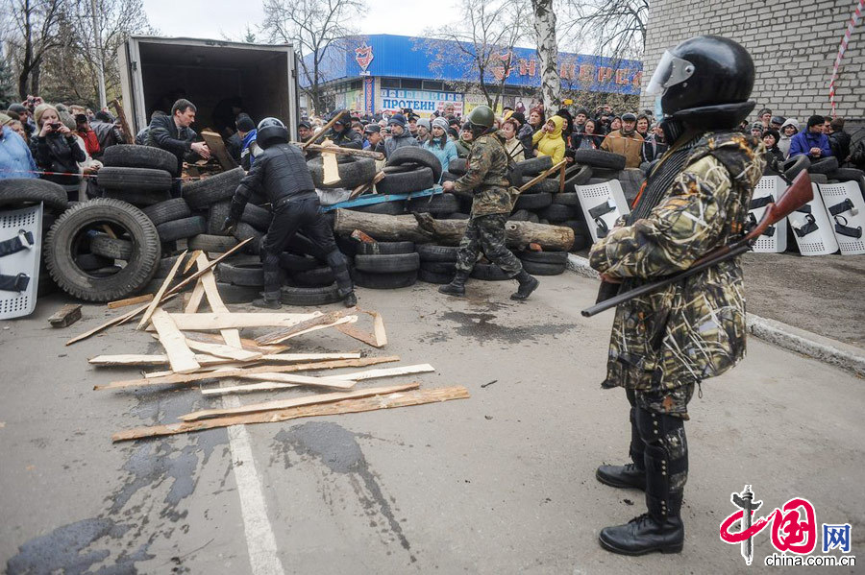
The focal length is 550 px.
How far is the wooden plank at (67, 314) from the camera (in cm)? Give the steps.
Endpoints: (51, 327), (81, 306)
Real span ≈ 36.9 cm
Span in pixels = √((81 − 51)² + (327 − 306)²) = 37 px
Depth = focal length × real span ÷ span in pixels = 550 × 36.9 ÷ 37 = 548.5 cm
